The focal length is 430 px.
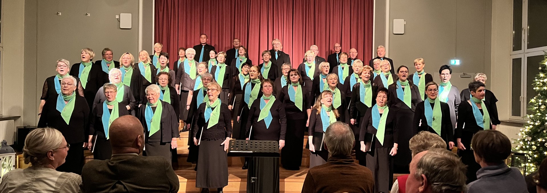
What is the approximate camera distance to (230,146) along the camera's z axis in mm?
3166

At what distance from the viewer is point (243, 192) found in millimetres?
5277

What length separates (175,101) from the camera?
19.2 feet

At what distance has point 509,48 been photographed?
27.6ft

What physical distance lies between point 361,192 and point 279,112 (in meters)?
3.37

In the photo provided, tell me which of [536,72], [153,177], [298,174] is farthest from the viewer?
[536,72]

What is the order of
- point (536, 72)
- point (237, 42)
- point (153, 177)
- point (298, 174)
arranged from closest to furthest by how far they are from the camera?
1. point (153, 177)
2. point (298, 174)
3. point (536, 72)
4. point (237, 42)

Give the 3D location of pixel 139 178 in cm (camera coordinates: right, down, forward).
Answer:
(-57, 35, 186)

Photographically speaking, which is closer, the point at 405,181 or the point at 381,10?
the point at 405,181

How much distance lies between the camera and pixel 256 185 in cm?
340

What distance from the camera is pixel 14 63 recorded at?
7.95m

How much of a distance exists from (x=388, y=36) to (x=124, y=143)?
786 centimetres

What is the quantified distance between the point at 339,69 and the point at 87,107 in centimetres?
408

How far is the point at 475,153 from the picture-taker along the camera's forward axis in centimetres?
218

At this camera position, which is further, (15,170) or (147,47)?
(147,47)

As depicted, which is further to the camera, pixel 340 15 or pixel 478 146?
pixel 340 15

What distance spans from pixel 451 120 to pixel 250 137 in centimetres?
252

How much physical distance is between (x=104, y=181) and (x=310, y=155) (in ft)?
14.2

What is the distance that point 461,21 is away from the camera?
8852 millimetres

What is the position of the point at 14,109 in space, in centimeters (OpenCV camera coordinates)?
(-472, 23, 788)

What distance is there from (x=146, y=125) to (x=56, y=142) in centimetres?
287

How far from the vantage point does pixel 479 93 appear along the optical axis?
5051 mm

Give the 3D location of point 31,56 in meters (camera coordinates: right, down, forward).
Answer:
(-4.59, -0.76, 8.21)
